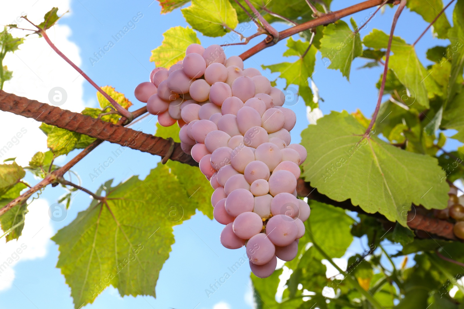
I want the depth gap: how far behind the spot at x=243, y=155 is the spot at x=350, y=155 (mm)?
It's 147mm deeper.
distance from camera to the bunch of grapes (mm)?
It's 329mm away.
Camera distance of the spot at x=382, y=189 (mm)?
Around 468mm.
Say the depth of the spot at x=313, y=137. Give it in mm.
Its depth is about 491mm.
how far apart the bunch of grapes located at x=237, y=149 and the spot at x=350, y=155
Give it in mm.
About 186mm.
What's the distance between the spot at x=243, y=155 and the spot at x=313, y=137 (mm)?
Roughly 186mm.
